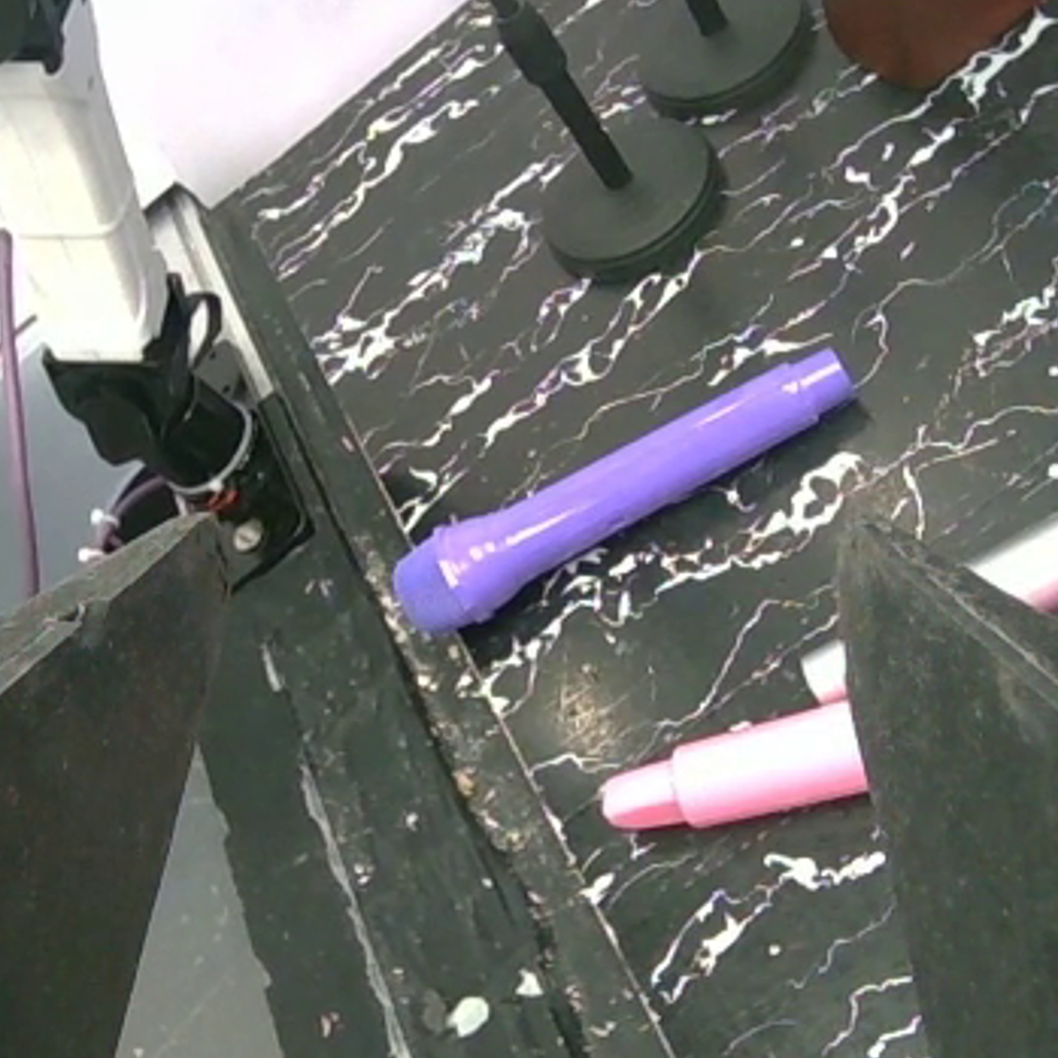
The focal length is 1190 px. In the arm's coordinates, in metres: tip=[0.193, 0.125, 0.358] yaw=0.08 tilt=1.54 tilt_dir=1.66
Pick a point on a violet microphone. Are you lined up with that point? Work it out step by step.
Violet microphone: at (453, 583)
Going straight down, the gripper lands at: (1018, 1026)
Gap right in the picture ~ -0.198 m
Gap up in the picture ~ 0.194 m
Picture right, in the arm's axes = (cos(yaw), sin(yaw)) = (cos(0.08), sin(0.08)) = (0.997, 0.080)
Picture up, in the arm's axes = (-sin(yaw), cos(yaw)) = (-0.080, 0.997)
Move = gap right * picture right + gap up * picture up = -0.198 * (0.997, 0.080) + 0.194 * (-0.080, 0.997) = (-0.213, 0.178) m
Target = tip + move = (0.193, 0.125) + (-0.213, 0.178) = (-0.020, 0.303) m
Length of the move = sqrt((-0.213)**2 + 0.178**2) = 0.278 m
Lined up (within 0.02 m)? 0.278 >= 0.02, so no
